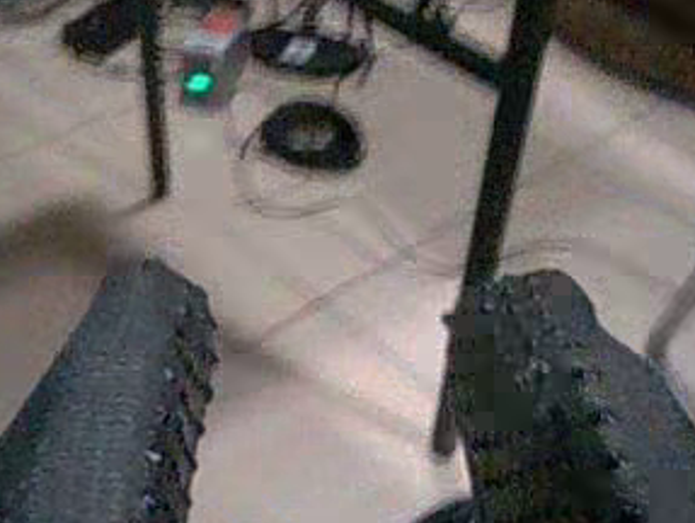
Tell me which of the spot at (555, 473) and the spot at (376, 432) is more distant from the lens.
the spot at (376, 432)
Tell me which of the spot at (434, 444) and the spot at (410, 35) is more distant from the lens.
the spot at (434, 444)
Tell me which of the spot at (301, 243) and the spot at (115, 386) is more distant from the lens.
the spot at (301, 243)
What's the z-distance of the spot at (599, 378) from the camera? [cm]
8.0 cm
